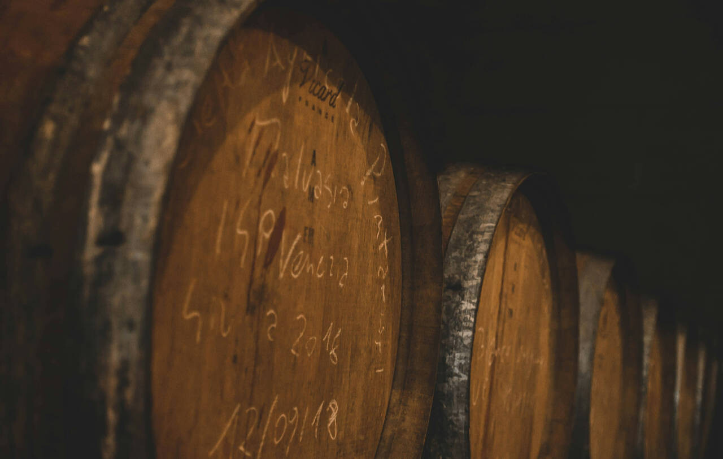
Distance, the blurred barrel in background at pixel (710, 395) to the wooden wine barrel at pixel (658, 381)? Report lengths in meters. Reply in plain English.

About 0.90 meters apart.

